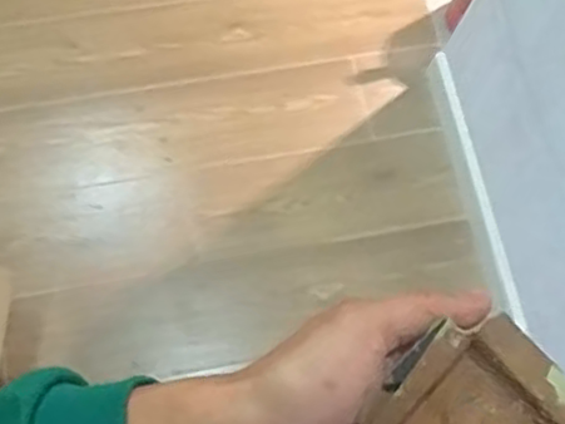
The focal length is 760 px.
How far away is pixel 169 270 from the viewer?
1602 mm

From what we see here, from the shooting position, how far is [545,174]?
1.310 meters

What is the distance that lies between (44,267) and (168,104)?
44.6cm

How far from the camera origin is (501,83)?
1420 mm

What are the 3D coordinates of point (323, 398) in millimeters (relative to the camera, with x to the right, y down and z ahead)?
(16, 73, 303)

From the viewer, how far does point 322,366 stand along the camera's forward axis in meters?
0.306

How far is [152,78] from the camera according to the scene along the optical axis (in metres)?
1.678

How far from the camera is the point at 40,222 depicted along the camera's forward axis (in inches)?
60.14

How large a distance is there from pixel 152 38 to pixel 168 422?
148.7 centimetres

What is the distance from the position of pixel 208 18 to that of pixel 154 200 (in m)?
0.456

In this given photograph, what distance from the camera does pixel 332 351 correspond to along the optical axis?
30.7 cm

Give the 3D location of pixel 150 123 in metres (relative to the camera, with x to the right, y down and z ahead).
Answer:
(-0.291, -0.195, 1.647)

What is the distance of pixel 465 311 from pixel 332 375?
70mm

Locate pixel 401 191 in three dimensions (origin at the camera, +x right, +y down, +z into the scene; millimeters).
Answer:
(256, -46, 1654)

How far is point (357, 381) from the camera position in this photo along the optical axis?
0.309 meters

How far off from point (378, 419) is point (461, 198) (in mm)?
1358

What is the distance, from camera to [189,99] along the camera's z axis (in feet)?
5.525

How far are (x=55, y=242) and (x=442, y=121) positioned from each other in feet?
2.819
